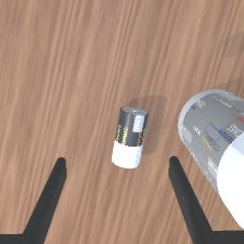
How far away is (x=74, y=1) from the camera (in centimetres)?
24.4

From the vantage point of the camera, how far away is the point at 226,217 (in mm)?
316

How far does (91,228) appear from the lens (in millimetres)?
312

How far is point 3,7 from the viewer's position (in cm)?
24.3

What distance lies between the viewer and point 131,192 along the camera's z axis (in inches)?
11.90

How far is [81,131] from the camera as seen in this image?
0.28 m

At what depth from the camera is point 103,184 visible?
0.978 feet

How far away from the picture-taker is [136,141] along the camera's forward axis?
0.26 metres

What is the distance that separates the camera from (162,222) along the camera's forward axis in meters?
0.32
